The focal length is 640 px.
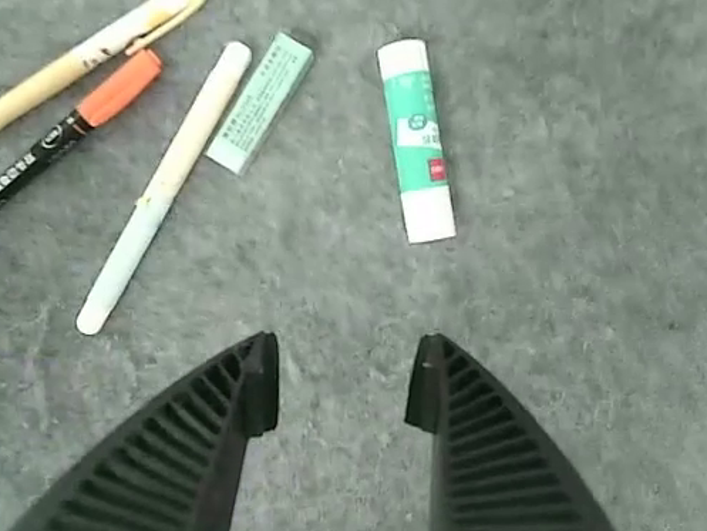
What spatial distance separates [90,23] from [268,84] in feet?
0.277

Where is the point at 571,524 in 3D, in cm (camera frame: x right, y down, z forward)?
(2.8, 3.3, 8.6)

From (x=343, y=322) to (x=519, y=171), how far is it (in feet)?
0.322

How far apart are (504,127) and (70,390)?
225 mm

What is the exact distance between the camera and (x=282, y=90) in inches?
10.85

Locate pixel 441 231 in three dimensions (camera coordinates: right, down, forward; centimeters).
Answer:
(3.6, -1.4, 27.0)

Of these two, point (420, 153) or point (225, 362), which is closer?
point (225, 362)

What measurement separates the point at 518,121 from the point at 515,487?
0.679 feet

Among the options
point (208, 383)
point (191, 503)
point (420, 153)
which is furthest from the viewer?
point (420, 153)

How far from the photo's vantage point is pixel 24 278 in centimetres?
29.0

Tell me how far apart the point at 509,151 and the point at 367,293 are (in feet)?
0.277

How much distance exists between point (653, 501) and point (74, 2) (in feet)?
1.074

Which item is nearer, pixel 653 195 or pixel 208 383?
pixel 208 383

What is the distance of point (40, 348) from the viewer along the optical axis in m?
0.293

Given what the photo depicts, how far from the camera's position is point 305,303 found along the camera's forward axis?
0.283m

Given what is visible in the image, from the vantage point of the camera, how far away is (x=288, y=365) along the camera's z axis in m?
0.285

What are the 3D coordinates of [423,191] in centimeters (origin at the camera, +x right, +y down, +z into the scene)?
(2.9, -3.1, 26.7)

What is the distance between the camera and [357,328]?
28.2 cm

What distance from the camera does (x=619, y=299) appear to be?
276mm

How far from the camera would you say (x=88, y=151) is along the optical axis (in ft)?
0.932

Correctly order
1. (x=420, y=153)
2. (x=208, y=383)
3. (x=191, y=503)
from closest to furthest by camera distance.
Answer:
(x=191, y=503)
(x=208, y=383)
(x=420, y=153)

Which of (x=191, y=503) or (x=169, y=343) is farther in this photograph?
(x=169, y=343)

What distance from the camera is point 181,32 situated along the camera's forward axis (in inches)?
10.91
